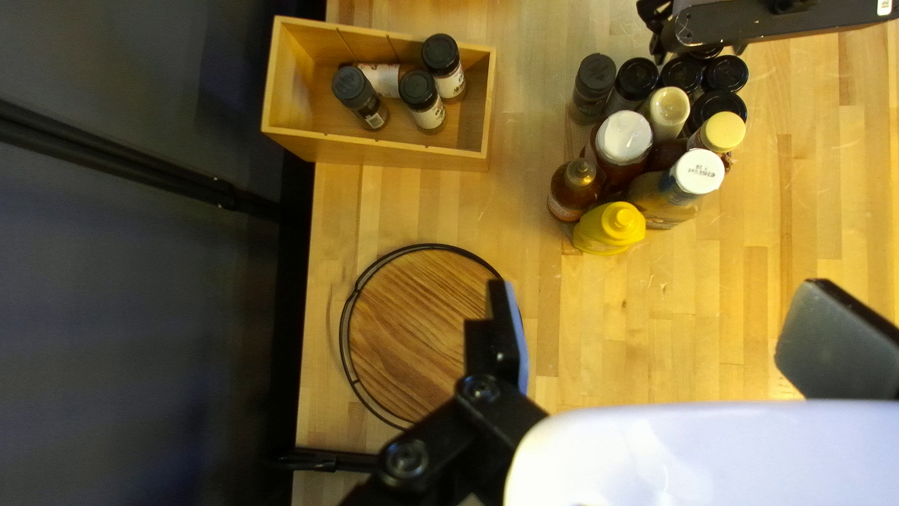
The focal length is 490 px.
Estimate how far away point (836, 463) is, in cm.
7.0
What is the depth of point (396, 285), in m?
0.66
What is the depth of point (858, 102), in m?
0.62
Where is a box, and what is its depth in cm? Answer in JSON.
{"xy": [295, 109], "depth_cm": 66.0}
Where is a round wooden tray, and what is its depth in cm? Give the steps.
Pixel: (419, 292)
Edges: (373, 413), (442, 244)
Size in the image = sqrt((442 - 373)^2 + (413 - 244)^2) = 183 px
Physical size ≈ 24.1 cm
Distance = focal length * physical size / size in the image = 490 * 24.1 / 183 = 64.5 cm
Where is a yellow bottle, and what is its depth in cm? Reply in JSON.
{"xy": [610, 227], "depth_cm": 51.8}
